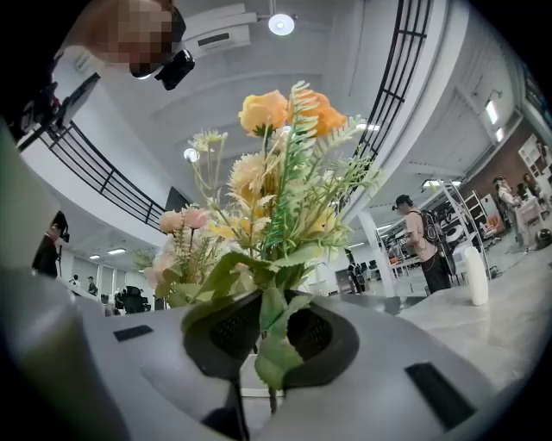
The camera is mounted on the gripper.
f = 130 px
- What's the camera's distance to the spot at (344,296) (meters)? Round it.
- 3.9 m
- Estimate depth: the spot at (367,297). Measure in meters. Round it.
- 2.9 m
- At what distance from the camera does the spot at (327,293) appear (meters)? Round it.
- 4.8 m
- Give an estimate of the distance between the spot at (327,293) and the spot at (367,297). Measure in meters. Round it.
- 2.1 m
